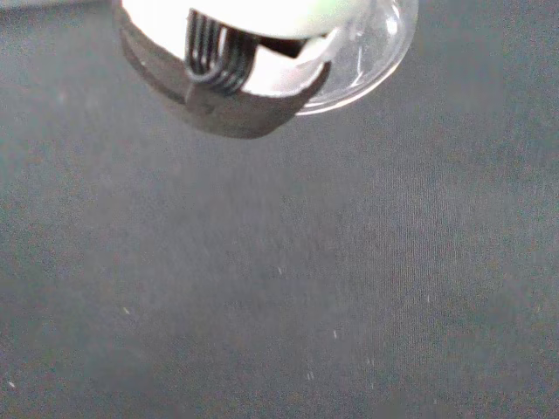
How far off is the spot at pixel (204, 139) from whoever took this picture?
0.282 meters.

